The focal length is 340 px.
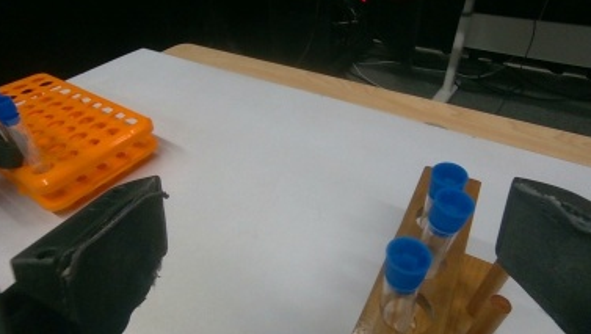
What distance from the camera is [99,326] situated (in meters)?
0.061

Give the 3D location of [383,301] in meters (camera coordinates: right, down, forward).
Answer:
(0.038, 0.058, 0.146)

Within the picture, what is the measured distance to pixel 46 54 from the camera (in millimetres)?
1015

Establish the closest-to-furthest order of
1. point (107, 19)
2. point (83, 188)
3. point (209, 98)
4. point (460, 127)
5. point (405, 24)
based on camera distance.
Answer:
point (83, 188), point (460, 127), point (209, 98), point (107, 19), point (405, 24)

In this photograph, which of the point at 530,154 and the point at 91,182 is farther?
the point at 530,154

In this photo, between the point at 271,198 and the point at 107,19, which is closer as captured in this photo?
the point at 271,198

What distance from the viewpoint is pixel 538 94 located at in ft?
5.483

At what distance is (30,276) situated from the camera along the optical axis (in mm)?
54

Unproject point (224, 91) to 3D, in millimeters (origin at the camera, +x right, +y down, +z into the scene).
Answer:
(-104, -111, 503)

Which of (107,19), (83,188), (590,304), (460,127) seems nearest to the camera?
(590,304)

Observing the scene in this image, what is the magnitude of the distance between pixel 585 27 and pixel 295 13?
114.5cm

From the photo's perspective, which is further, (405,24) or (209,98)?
(405,24)

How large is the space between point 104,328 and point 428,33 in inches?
88.53

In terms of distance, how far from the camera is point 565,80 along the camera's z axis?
1741 millimetres

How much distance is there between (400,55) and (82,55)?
1.403 meters

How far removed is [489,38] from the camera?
1.488 meters

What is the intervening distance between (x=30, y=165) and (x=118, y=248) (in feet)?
1.008

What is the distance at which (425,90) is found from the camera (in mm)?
1764

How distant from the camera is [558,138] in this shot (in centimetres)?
41.0

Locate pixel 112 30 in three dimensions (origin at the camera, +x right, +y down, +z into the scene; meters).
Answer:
(-0.649, -0.483, 1.204)

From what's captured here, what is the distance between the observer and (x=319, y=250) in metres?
0.279

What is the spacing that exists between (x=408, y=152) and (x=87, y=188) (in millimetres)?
327

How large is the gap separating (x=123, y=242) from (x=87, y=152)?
29.8 cm
